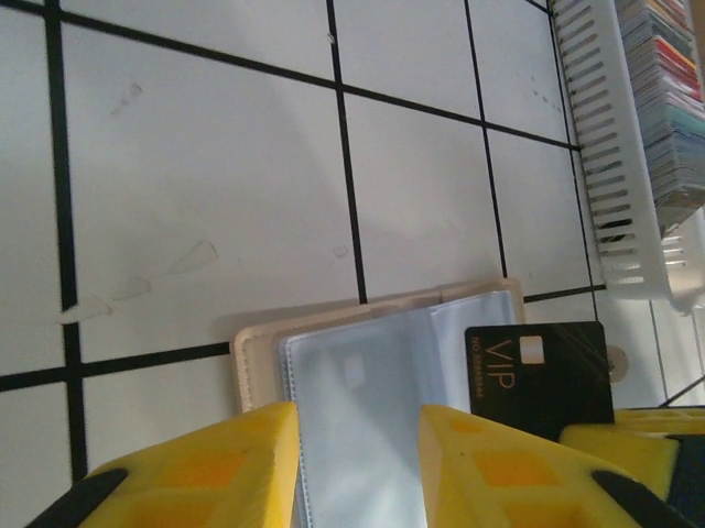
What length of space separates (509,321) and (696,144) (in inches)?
7.81

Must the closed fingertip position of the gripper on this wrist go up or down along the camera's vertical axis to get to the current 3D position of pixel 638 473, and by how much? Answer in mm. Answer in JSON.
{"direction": "down", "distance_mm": 34}

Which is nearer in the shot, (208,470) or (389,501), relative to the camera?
(208,470)

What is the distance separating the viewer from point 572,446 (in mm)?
163

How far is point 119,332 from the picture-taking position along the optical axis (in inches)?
4.77

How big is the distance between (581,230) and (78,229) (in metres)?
0.292

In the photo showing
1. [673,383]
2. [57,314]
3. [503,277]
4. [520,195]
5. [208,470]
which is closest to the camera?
[208,470]

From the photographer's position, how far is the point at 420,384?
0.580 feet

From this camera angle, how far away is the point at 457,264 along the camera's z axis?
0.212m

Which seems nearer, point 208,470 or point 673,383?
point 208,470

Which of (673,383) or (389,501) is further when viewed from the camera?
(673,383)

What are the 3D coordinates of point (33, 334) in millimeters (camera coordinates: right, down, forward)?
(-80, 17, 109)

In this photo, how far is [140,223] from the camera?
0.128 meters

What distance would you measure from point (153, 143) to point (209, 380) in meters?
0.075

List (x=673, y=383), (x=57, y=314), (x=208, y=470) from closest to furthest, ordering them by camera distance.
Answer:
(x=208, y=470) < (x=57, y=314) < (x=673, y=383)

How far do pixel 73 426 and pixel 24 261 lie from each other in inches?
1.74

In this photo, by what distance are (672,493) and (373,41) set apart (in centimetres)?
20.6

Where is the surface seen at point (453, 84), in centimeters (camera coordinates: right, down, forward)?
(5.4, -9.7, 22.9)

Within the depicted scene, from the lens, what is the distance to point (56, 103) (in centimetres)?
11.9

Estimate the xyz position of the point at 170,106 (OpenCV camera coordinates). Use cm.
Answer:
(-5.7, -5.1, 13.8)

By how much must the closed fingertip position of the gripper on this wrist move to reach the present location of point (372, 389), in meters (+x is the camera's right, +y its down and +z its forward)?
(0.007, 0.012, 0.068)

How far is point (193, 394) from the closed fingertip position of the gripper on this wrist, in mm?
61

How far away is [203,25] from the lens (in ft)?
0.485

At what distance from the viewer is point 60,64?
12.1 cm

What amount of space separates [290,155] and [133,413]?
100 mm

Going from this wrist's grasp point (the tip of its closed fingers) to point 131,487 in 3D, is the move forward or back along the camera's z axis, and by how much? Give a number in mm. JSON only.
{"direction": "back", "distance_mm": 34}

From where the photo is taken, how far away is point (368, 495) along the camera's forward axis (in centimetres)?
15.6
